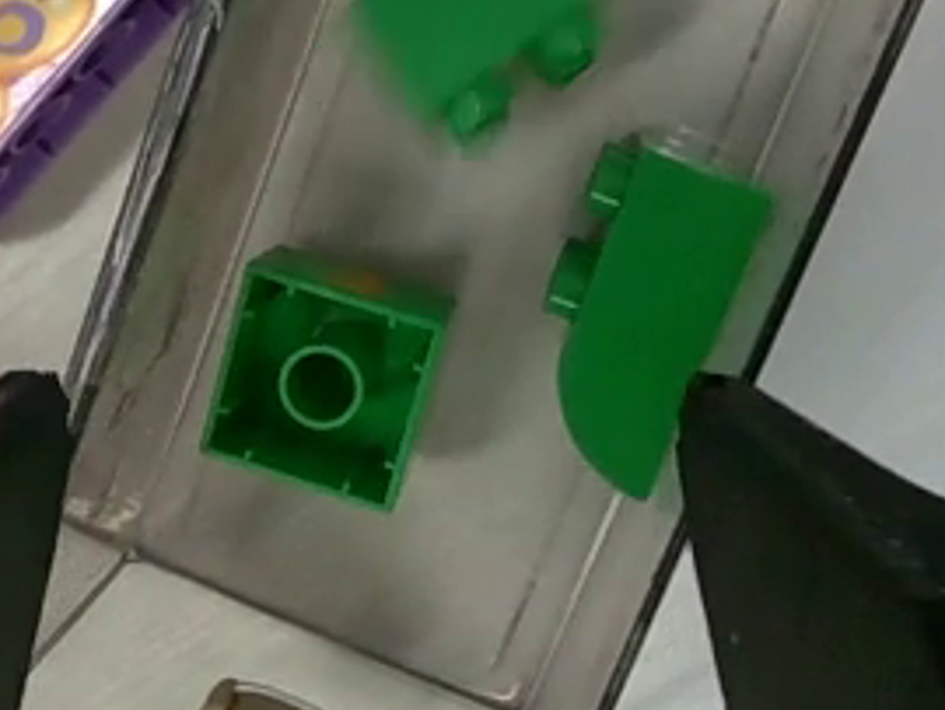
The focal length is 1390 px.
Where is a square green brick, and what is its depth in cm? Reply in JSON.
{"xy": [327, 379], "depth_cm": 21.3}
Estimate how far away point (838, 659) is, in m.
0.098
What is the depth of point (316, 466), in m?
0.209
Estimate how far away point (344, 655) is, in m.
0.239
